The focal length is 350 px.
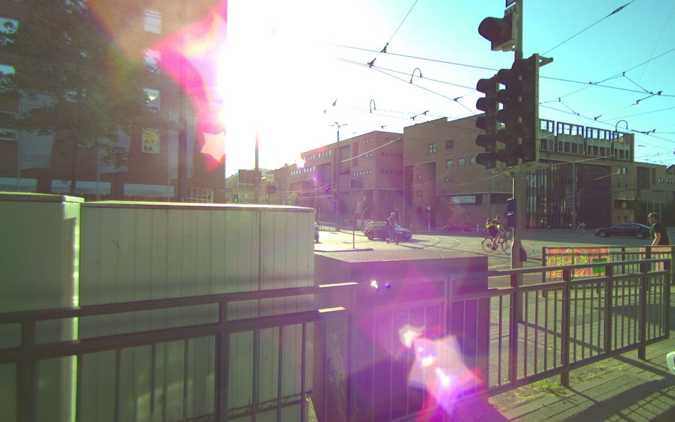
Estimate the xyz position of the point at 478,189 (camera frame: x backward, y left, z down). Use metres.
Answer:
(-63.43, -25.35, -3.77)

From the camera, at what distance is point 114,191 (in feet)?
79.7

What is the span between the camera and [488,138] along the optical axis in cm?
513

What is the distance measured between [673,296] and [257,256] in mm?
11721

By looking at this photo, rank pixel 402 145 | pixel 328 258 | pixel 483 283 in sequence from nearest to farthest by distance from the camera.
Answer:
pixel 483 283 → pixel 328 258 → pixel 402 145

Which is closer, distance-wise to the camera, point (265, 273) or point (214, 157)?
point (265, 273)

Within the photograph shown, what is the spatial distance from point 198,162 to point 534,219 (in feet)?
198

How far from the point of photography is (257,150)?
3268cm

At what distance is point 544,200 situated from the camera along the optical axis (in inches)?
2534

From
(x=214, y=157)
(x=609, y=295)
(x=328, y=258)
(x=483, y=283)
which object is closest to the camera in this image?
(x=609, y=295)

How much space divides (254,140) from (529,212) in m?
54.0

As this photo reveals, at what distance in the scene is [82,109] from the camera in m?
13.7

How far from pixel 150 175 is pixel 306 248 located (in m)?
14.6

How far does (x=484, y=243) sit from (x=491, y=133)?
14.2 meters

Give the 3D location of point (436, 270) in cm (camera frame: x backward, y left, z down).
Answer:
(-1035, -292, 170)

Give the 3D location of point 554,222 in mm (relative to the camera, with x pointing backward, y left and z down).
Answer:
(-64376, -39990, 1973)

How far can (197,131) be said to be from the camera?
26906mm

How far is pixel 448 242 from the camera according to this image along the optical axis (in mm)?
22655

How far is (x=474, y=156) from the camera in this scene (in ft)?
17.8

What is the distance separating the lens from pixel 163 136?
25824mm

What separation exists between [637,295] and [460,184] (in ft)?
204

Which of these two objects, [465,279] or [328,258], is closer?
[465,279]

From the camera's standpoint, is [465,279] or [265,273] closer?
[465,279]
